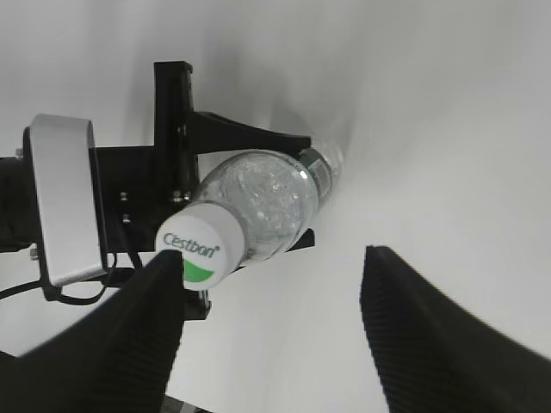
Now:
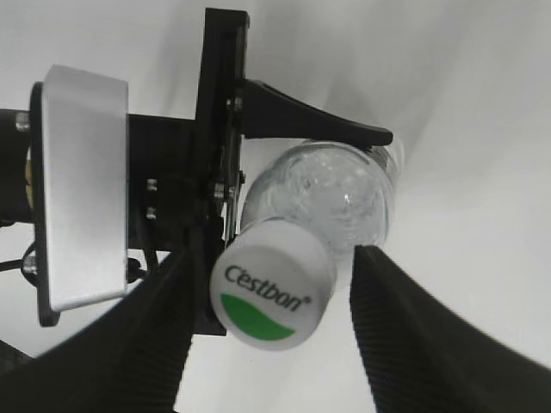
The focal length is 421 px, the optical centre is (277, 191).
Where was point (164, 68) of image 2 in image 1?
[138, 113]
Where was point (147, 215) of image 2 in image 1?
[123, 220]
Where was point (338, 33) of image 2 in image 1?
[272, 65]
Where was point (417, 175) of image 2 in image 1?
[351, 170]
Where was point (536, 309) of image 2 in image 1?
[465, 267]
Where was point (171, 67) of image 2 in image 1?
[143, 112]
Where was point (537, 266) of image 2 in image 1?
[458, 230]
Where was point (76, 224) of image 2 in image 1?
[61, 220]
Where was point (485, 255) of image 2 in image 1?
[416, 228]
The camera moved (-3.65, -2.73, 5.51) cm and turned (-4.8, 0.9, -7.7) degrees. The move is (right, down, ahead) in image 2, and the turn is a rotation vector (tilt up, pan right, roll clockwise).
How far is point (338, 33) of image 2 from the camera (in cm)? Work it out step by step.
In image 1: (272, 65)
Lens distortion: small
With the camera's turn undone = (272, 65) rotated by (4.8, -0.9, 7.7) degrees = (285, 26)
Parallax in x = 285 - 338 = -53 px
Pixels from centre = 285 - 277 = 8 px
Depth = (focal length * move right - pixels from centre * move ahead) / parallax = (421 * (-3.65) - 8 * 5.51) / (-53) = (-1536.65 - 44.08) / (-53) = -1580.73 / (-53) = 29.8 cm
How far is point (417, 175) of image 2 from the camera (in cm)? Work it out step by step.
In image 1: (351, 170)
Lens distortion: small
With the camera's turn undone = (351, 170) rotated by (4.8, -0.9, 7.7) degrees = (349, 144)
Parallax in x = 349 - 417 = -68 px
Pixels from centre = 349 - 277 = 72 px
Depth = (focal length * move right - pixels from centre * move ahead) / parallax = (421 * (-3.65) - 72 * 5.51) / (-68) = (-1536.65 - 396.72) / (-68) = -1933.37 / (-68) = 28.4 cm
